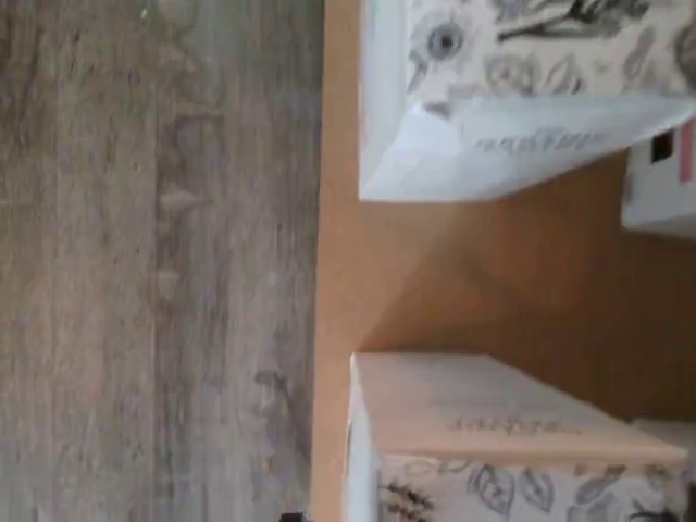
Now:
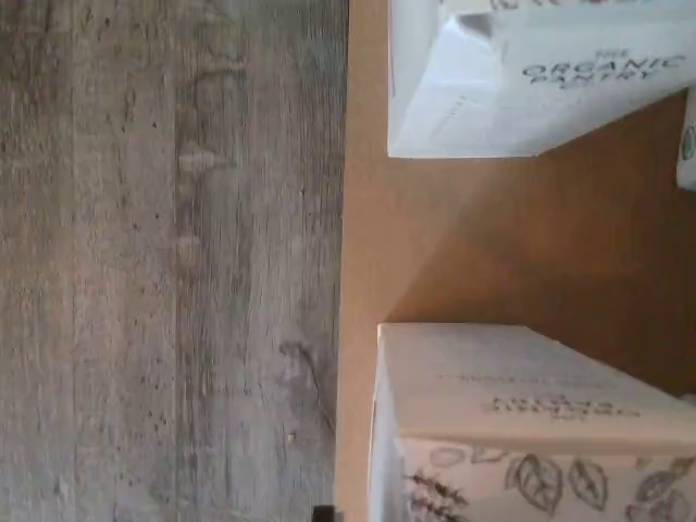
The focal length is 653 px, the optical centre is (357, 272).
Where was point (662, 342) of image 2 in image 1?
[611, 368]
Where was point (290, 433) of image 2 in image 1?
[266, 460]
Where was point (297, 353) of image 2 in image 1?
[272, 383]
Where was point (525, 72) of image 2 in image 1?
[479, 143]
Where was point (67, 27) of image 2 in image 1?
[53, 74]
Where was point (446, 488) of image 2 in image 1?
[416, 495]
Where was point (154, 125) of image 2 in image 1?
[136, 166]
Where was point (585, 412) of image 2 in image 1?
[535, 430]
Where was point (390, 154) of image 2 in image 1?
[363, 197]
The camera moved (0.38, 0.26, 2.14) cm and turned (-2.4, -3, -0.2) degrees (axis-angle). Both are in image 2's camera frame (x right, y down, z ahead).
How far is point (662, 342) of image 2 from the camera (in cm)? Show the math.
Same point in image 1: (611, 368)
Lens distortion: small
Without the rotation = (611, 368) rotated by (2.4, 3, 0.2) degrees = (649, 343)
Disparity in x = 649 - 662 = -13 px
Pixels from centre = 649 - 357 = 292 px
Depth = (focal length × move right - pixels from centre × move ahead) / disparity = (653 × 0.38 - 292 × 2.14) / (-13) = (248.14 - 624.88) / (-13) = -376.74 / (-13) = 29.0 cm
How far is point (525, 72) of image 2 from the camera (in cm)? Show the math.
Same point in image 1: (479, 143)
Lens distortion: small
Without the rotation = (479, 143) rotated by (2.4, 3, 0.2) degrees = (517, 113)
Disparity in y = 113 - 72 = 41 px
Pixels from centre = 113 - 272 = -159 px
Depth = (focal length × move down - pixels from centre × move ahead) / disparity = (653 × 0.26 - (-159) × 2.14) / 41 = (169.78 - (-340.26)) / 41 = 510.04 / 41 = 12.4 cm
